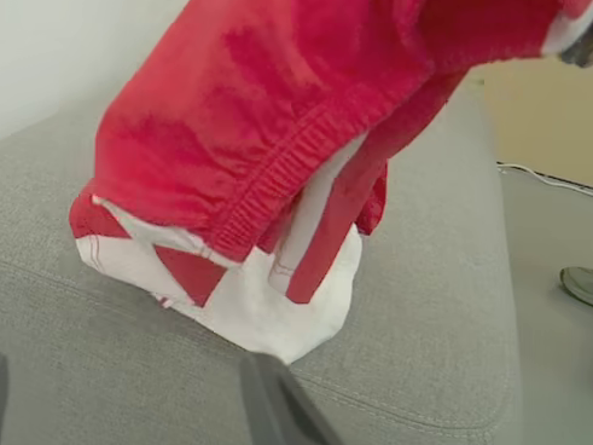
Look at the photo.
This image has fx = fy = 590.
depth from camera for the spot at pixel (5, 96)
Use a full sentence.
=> The spot at pixel (5, 96) sits 694 mm from the camera.
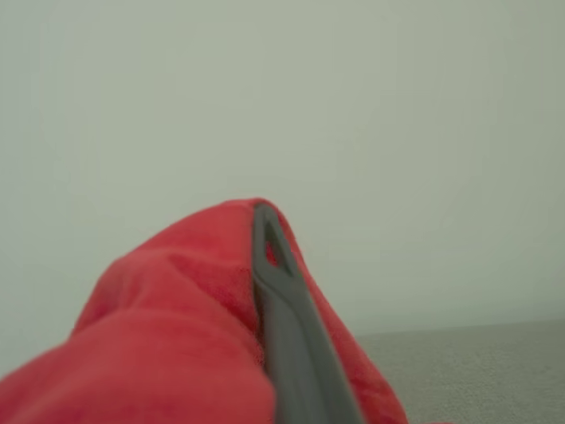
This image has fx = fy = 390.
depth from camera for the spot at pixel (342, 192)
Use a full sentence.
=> The spot at pixel (342, 192) sits 544 mm from the camera.
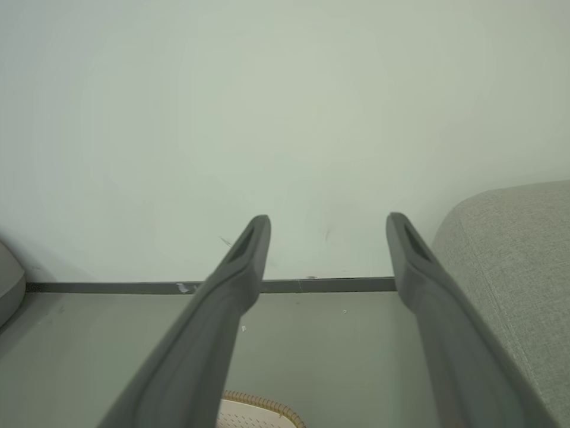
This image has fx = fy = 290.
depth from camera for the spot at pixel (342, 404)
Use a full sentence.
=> The spot at pixel (342, 404) sits 509 mm from the camera.
